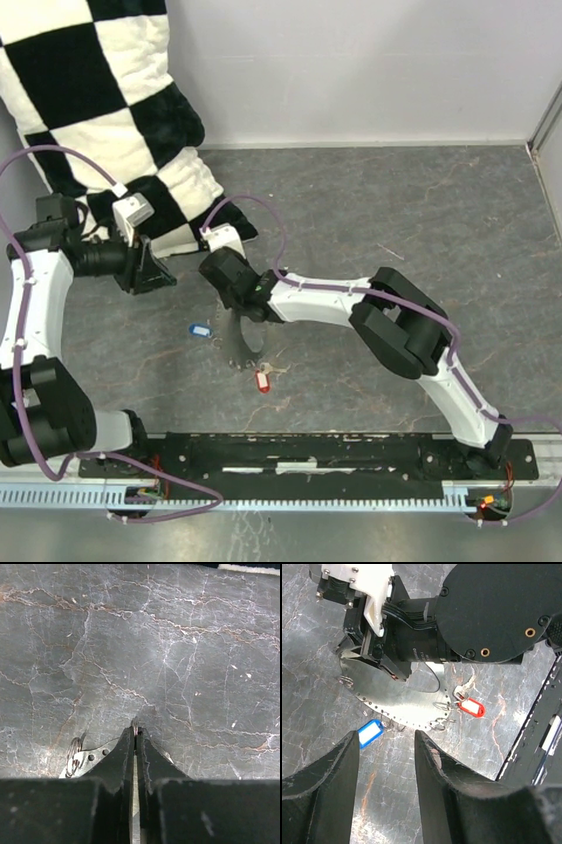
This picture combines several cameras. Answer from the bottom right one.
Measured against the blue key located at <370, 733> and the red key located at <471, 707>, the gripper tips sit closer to the blue key.
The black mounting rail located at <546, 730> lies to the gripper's right.
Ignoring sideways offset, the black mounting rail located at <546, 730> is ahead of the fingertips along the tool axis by 15.4 cm.
